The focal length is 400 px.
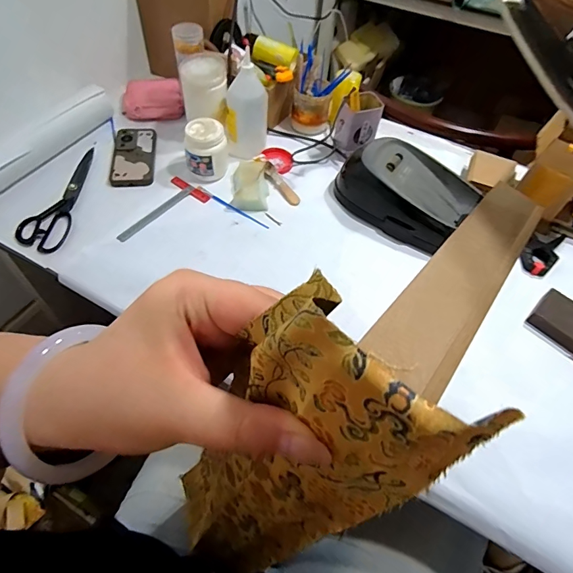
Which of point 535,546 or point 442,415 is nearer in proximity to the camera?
point 442,415

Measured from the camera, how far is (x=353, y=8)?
1.811m

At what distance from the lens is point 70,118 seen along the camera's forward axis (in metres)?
0.761

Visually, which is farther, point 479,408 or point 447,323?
point 479,408

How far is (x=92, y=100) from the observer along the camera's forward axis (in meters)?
0.796

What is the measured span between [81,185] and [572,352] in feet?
2.802

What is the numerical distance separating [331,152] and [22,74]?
604 mm

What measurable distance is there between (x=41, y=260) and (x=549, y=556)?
2.573ft

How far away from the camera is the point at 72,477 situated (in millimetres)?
223

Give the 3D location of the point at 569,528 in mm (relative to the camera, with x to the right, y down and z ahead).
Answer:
(322, 275, 462)

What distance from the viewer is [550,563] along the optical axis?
0.447 metres

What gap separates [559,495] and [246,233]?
559 mm

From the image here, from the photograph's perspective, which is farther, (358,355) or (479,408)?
(479,408)

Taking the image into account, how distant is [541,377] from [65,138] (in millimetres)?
920

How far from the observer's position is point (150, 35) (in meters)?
0.887

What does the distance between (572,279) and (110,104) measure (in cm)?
96.0

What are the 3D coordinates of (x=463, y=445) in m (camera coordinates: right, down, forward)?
(0.058, 0.052, 0.133)

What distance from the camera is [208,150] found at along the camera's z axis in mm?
691

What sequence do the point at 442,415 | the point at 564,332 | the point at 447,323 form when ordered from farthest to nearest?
the point at 564,332 → the point at 447,323 → the point at 442,415

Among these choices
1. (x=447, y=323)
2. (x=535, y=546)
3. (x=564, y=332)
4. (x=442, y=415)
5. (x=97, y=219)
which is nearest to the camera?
(x=442, y=415)

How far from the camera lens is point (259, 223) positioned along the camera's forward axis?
2.283 ft

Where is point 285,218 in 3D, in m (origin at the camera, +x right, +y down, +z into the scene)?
(-0.002, -0.123, 0.711)

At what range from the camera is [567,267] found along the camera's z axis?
2.240 ft
